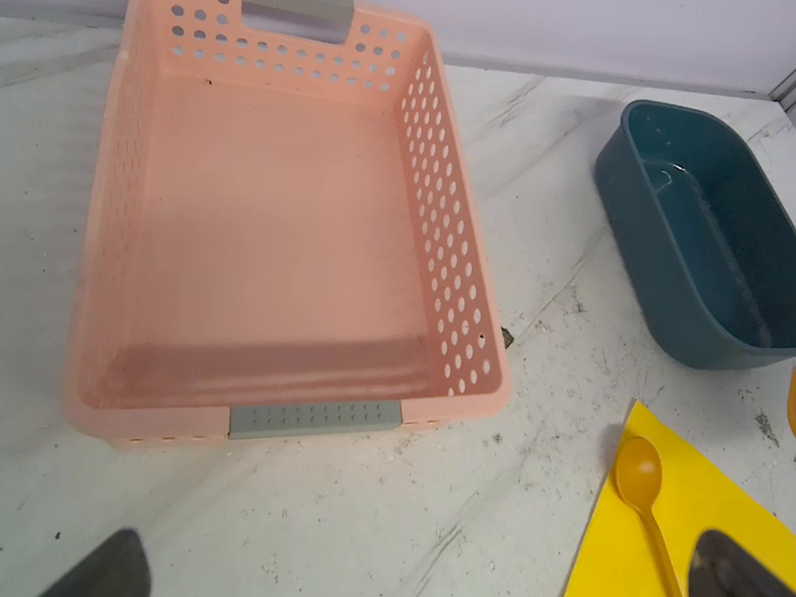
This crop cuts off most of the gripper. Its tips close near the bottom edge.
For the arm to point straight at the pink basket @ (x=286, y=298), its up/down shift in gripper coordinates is 9.7 cm down.
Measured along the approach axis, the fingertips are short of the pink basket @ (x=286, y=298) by 24.9 cm.
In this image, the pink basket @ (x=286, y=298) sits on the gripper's left.
